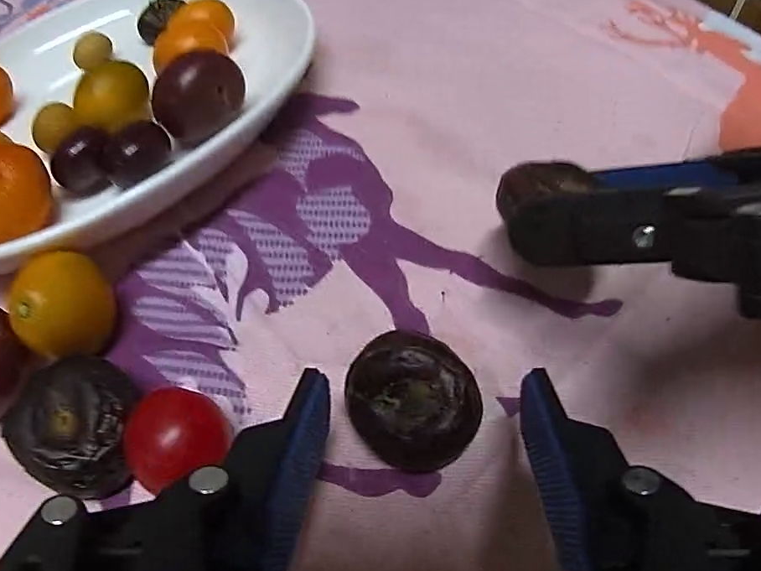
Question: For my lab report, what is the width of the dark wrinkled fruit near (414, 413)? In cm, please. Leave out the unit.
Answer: 3.8

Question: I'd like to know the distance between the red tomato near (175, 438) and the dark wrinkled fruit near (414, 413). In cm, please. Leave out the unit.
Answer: 6.1

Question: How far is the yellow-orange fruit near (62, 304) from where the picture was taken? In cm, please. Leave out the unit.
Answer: 12.8

